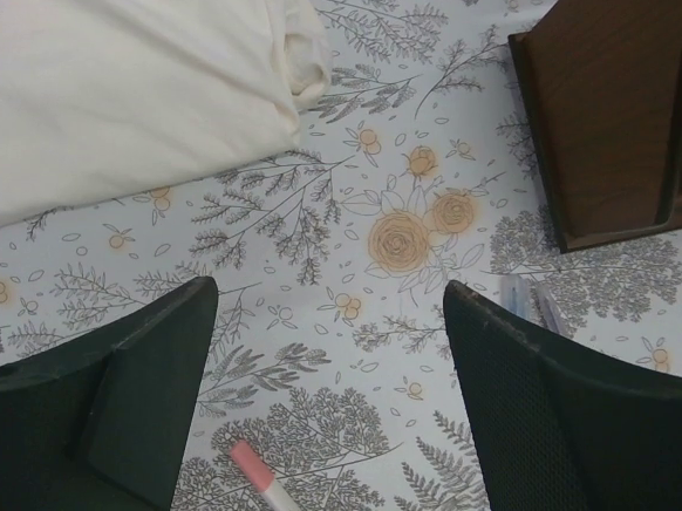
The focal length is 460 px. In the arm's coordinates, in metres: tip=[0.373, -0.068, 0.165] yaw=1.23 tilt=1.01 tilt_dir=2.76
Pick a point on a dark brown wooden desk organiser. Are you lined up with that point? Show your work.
Dark brown wooden desk organiser: pixel (614, 66)
Going straight down, the gripper lands at: (315, 292)
Offset right in the picture ≈ 0.140 m
Offset up in the picture ≈ 0.107 m
Picture right, in the arm's axes = (cos(yaw), sin(yaw)) = (cos(1.23), sin(1.23)) = (0.334, 0.942)
Picture up, in the arm's axes = (-sin(yaw), cos(yaw)) = (-0.942, 0.334)
Move = offset right * picture right + offset up * picture up = 0.140 * (0.334, 0.942) + 0.107 * (-0.942, 0.334) = (-0.054, 0.168) m
Goal = tip + move = (0.373, -0.068) + (-0.054, 0.168) = (0.319, 0.100) m
Distance to move = sqrt((-0.054)^2 + 0.168^2) = 0.176 m
Lined up (within 0.02 m)? 0.176 >= 0.02, so no
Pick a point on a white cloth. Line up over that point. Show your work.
White cloth: pixel (130, 70)
Going straight down, the gripper lands at: (315, 292)
Offset right in the picture ≈ -0.114 m
Offset up in the picture ≈ 0.134 m
Picture right, in the arm's axes = (cos(yaw), sin(yaw)) = (cos(1.23), sin(1.23)) = (0.334, 0.942)
Picture up, in the arm's axes = (-sin(yaw), cos(yaw)) = (-0.942, 0.334)
Move = offset right * picture right + offset up * picture up = -0.114 * (0.334, 0.942) + 0.134 * (-0.942, 0.334) = (-0.164, -0.063) m
Goal = tip + move = (0.373, -0.068) + (-0.164, -0.063) = (0.209, -0.131) m
Distance to move = sqrt((-0.164)^2 + (-0.063)^2) = 0.176 m
Lined up before moving (within 0.02 m)? 0.176 >= 0.02, so no
